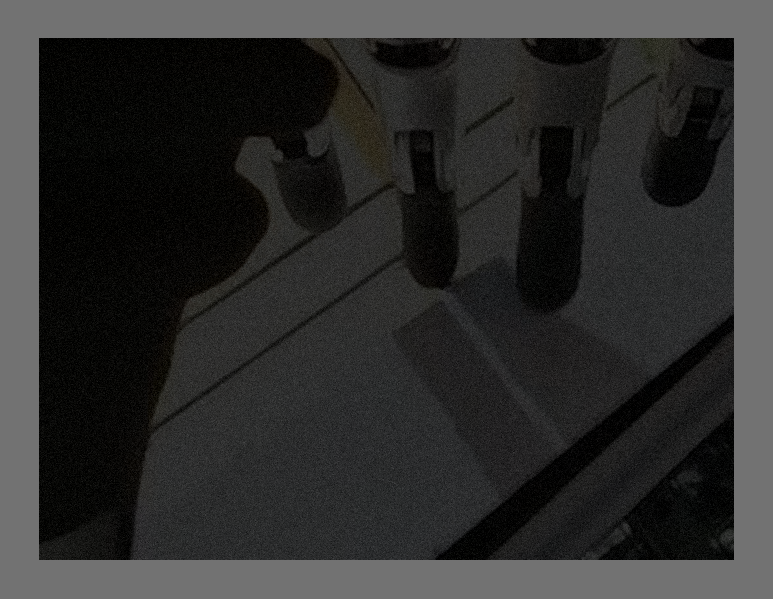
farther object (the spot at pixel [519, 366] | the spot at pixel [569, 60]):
spot at pixel [519, 366]
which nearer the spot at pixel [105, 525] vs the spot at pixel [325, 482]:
spot at pixel [105, 525]
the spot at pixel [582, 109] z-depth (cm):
14.2
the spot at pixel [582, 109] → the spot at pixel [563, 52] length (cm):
1.7
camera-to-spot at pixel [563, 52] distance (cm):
12.7
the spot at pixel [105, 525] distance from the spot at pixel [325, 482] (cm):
10.2
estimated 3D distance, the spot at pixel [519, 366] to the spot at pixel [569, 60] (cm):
7.2
